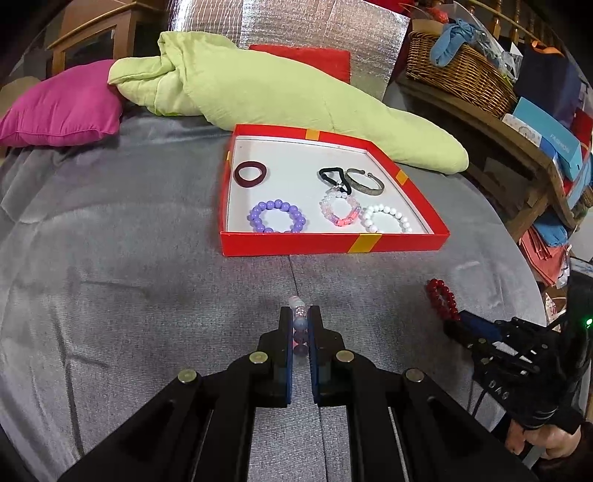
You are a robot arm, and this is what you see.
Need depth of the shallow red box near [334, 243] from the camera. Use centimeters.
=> ~20.9 centimeters
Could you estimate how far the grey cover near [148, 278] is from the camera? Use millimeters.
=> ~164 millimeters
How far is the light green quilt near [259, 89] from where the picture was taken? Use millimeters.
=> ~312 millimeters
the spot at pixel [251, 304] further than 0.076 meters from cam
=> Yes
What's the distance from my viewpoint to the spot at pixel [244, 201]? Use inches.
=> ~9.7 inches
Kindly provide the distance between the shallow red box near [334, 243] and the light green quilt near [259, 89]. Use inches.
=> ~12.1 inches
